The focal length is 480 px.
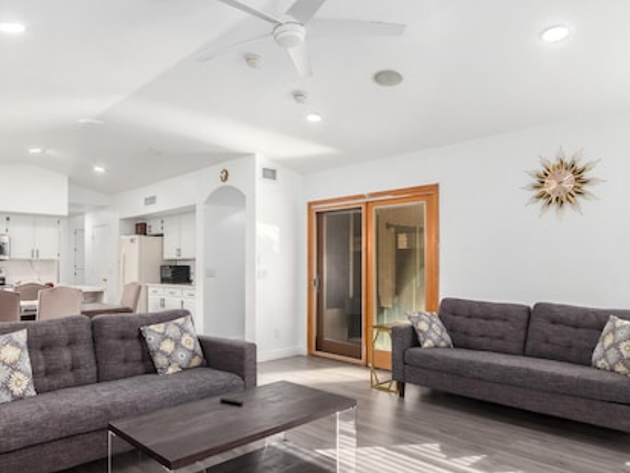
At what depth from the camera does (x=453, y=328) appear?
4.70 meters

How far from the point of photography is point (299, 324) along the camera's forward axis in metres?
6.51

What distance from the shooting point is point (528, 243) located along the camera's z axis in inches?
185

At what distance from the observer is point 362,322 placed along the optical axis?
5.95 meters

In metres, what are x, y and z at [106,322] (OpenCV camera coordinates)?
(-1.49, 0.61, 3.26)

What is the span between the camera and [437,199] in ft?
17.5

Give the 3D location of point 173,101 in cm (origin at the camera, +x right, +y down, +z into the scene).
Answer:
(-137, -128, 455)

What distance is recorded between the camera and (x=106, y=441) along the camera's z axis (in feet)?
8.45

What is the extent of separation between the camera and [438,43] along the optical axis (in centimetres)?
343

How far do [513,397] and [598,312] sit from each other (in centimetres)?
98

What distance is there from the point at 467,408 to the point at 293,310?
9.21ft

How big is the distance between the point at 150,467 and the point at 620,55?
402 cm

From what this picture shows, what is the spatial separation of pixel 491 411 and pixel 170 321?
2.78 metres

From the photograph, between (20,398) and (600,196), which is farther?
(600,196)

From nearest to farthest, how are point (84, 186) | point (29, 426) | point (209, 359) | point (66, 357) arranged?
point (29, 426) → point (66, 357) → point (209, 359) → point (84, 186)

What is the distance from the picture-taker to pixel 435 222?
5347mm

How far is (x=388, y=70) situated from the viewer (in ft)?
12.6

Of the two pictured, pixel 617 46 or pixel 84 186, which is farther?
pixel 84 186

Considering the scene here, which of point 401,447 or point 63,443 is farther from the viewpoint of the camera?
point 401,447

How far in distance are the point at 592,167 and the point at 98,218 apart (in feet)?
28.9

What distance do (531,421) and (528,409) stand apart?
8.0 inches

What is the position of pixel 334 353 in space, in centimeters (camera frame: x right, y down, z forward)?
(24, 153, 622)

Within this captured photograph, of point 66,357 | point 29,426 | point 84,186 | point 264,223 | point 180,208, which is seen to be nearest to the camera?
point 29,426
